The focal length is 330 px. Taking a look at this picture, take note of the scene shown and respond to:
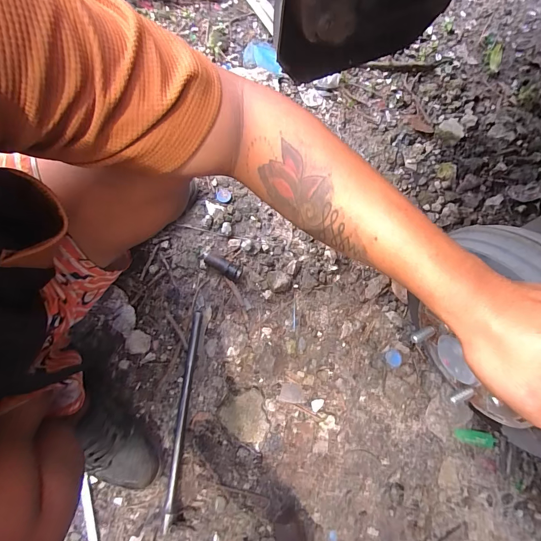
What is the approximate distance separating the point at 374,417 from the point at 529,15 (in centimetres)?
107.9

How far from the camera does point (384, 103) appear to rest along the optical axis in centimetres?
77.8

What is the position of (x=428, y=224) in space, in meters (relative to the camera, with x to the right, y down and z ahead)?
(0.115, -0.034, 0.241)

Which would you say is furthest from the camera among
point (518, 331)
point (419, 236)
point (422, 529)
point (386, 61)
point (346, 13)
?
point (386, 61)

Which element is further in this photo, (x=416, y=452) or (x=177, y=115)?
(x=416, y=452)

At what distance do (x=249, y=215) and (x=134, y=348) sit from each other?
1.130ft

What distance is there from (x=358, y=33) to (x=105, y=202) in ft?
0.983

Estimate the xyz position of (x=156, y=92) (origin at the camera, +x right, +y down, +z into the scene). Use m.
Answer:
(-0.069, -0.108, 0.198)

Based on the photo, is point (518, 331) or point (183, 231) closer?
point (518, 331)

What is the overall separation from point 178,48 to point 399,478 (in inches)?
27.85

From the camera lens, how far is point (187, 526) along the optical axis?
0.594 m

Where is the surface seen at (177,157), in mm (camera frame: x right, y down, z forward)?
(-64, -78, 226)

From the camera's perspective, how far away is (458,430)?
2.040 ft

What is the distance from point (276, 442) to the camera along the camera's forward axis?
61.2cm

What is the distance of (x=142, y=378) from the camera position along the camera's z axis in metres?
0.632

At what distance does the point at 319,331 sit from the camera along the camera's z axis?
655mm

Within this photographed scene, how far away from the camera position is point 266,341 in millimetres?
654

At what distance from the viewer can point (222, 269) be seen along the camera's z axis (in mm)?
667

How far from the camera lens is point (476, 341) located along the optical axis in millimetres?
218

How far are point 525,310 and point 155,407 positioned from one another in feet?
1.974

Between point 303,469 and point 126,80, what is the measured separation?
25.01 inches

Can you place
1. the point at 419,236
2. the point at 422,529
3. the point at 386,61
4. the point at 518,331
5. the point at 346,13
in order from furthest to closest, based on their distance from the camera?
the point at 386,61 > the point at 422,529 > the point at 346,13 > the point at 419,236 > the point at 518,331
